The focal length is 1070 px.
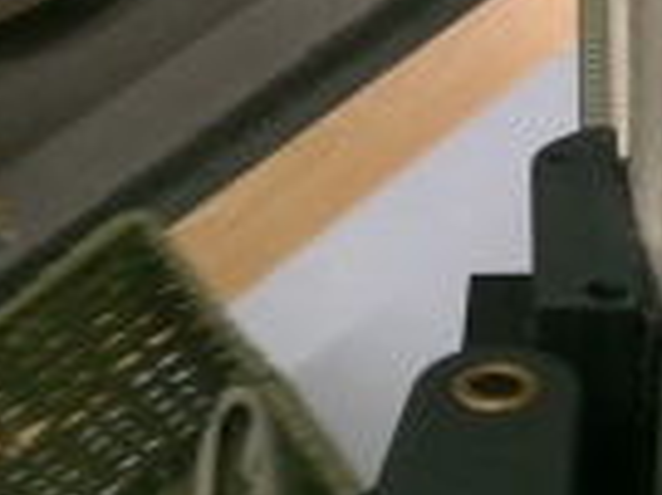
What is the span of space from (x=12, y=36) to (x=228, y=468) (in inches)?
66.35

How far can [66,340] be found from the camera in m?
0.418

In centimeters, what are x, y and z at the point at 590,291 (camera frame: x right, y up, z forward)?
(2.0, -0.3, 8.1)

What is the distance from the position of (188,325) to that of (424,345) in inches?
3.96

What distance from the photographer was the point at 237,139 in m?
1.592

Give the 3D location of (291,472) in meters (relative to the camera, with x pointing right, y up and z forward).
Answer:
(-0.012, -0.080, 0.399)

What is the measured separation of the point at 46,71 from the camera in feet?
6.196

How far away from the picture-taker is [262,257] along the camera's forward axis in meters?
0.569

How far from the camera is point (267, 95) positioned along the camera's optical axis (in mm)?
1634

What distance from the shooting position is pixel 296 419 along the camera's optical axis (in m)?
0.326

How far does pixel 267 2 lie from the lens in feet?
5.878

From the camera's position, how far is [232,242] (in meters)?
0.585

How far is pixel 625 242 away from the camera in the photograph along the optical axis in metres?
0.086

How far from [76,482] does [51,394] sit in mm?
49

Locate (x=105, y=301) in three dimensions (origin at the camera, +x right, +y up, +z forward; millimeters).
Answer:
(-80, -19, 418)
